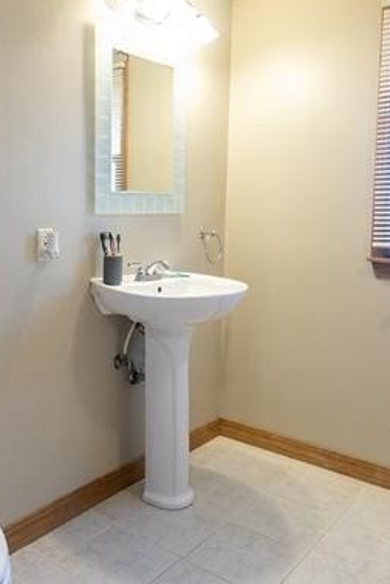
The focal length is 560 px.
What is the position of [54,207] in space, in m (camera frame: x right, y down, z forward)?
(-0.50, -0.30, 1.95)

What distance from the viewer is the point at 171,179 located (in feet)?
8.15

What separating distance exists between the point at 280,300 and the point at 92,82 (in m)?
1.39

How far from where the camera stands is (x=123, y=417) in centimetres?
242

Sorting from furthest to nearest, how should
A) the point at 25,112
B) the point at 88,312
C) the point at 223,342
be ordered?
the point at 223,342 > the point at 88,312 > the point at 25,112

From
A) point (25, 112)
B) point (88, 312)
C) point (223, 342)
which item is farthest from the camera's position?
point (223, 342)

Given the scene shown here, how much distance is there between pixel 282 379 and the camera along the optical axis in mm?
2865

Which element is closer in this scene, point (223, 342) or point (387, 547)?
point (387, 547)

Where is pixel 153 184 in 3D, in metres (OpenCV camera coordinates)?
(-0.18, -0.47, 2.39)

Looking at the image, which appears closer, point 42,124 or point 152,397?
point 42,124

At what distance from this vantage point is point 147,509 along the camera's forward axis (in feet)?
7.55

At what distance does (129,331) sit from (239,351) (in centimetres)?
82

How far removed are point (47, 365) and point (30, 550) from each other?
63 cm

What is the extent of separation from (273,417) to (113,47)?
1.90 m

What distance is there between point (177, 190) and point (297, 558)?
150cm

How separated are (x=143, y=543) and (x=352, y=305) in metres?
1.33

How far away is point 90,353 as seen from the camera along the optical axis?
221cm

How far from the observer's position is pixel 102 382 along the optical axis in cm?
229

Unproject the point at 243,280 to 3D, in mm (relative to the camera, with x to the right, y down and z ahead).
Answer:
(237, -70, 2939)

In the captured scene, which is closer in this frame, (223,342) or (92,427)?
(92,427)

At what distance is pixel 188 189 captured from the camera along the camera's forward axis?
263cm

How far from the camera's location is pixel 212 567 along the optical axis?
1997mm

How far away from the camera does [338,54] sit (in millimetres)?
2521
